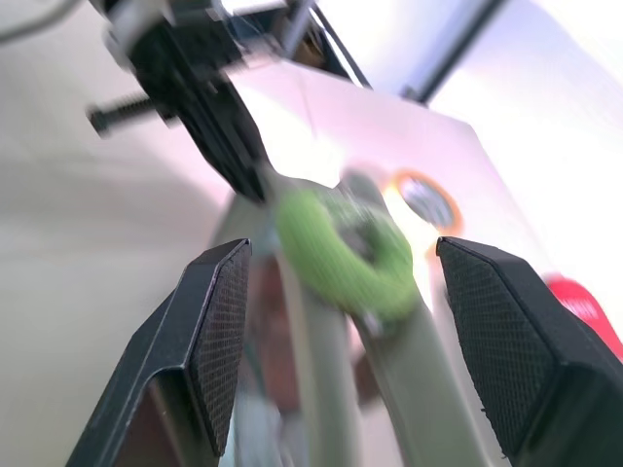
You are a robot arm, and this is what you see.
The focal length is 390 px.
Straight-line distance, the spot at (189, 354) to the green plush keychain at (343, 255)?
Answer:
9.3 centimeters
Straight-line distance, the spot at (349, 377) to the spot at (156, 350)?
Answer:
9.7 centimeters
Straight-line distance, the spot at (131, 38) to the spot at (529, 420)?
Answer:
22.8 centimeters
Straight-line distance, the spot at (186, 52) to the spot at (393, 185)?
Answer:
33.3 centimeters
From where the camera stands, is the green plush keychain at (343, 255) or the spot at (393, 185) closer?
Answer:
the green plush keychain at (343, 255)
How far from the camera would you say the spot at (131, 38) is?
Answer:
19.8 centimeters
